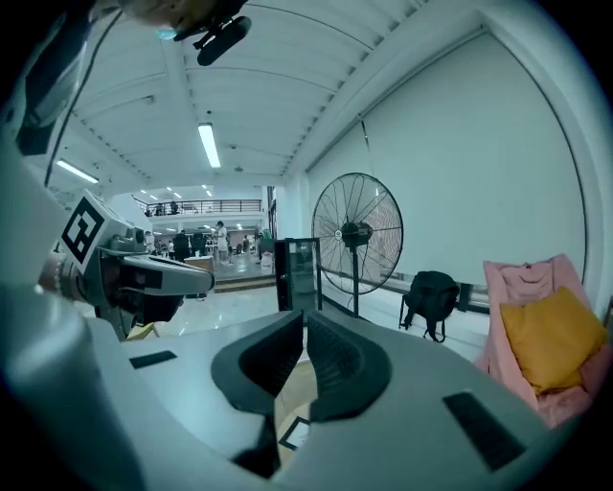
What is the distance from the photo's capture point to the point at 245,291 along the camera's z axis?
299.0 centimetres

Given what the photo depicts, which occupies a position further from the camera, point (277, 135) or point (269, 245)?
point (269, 245)

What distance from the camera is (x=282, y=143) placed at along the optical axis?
97.69 inches

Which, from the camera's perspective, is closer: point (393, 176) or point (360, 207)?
point (360, 207)

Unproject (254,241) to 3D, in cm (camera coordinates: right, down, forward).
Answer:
(-157.1, 1.4, 420.1)

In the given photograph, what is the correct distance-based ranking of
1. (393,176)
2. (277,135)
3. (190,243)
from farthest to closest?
(190,243) > (277,135) > (393,176)

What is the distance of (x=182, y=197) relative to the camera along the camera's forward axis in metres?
3.506

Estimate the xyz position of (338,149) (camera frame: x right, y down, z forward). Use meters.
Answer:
(0.499, -1.436, 2.029)

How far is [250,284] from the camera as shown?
3180mm

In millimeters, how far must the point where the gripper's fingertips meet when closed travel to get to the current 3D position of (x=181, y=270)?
123

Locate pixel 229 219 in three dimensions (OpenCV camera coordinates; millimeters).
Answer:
(-2302, -643, 3999)

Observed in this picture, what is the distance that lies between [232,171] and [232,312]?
3200 millimetres

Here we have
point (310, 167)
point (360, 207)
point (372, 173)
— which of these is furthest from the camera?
point (310, 167)

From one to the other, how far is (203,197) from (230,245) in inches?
66.09

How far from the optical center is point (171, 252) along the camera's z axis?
331.4cm

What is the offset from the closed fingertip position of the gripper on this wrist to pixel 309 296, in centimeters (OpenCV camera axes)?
(4.4, 61.3, 154.8)

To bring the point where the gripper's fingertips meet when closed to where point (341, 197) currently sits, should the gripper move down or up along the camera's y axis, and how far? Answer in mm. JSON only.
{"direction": "up", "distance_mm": 350}

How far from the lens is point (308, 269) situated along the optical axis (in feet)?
5.417

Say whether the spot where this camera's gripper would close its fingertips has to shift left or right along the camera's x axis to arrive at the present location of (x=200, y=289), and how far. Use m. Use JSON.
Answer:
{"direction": "left", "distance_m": 0.111}

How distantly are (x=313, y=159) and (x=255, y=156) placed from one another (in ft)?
4.224

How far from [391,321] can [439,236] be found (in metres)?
0.871

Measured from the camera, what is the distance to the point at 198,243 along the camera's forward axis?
3740 millimetres

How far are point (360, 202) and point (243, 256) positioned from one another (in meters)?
4.131

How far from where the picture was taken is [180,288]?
119 millimetres

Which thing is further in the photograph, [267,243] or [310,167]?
[267,243]

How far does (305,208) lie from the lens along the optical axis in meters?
3.068

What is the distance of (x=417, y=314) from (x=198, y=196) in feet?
17.402
